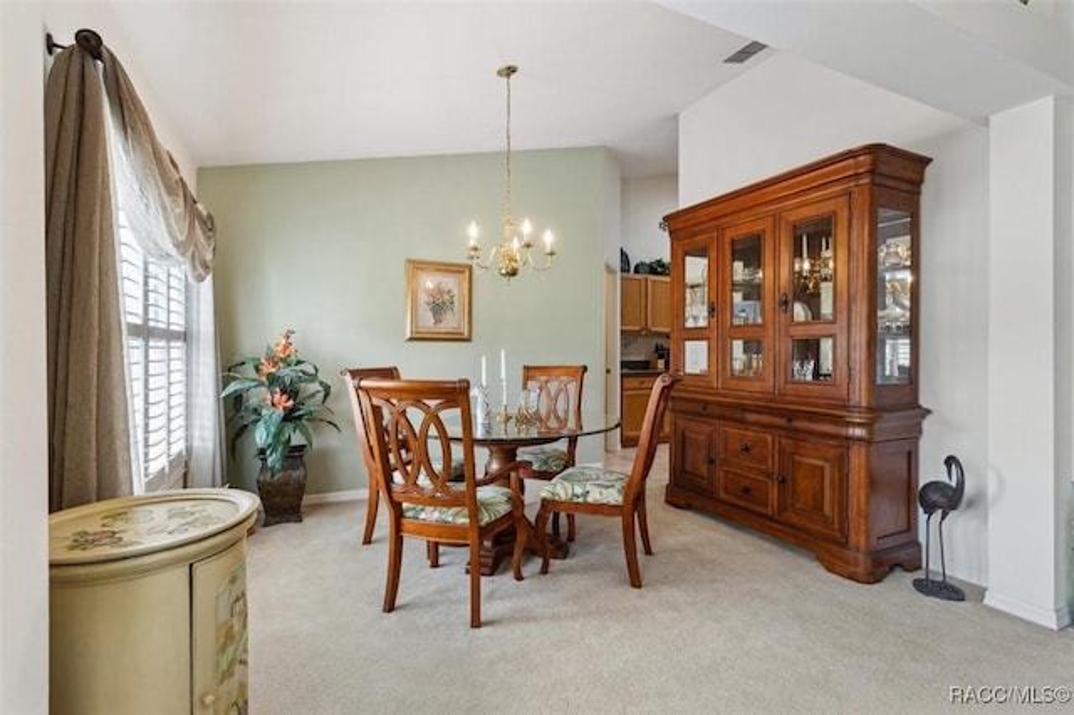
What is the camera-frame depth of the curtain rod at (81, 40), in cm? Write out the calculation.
Edges: (44, 39), (103, 45)
Real size across the view ≈ 18.1 cm
Apparent size = √((103 - 44)² + (45 - 39)²) = 59 px
Focal length ≈ 520 px
Depth = focal length × real size / apparent size = 520 × 18.1 / 59 = 159.5 cm
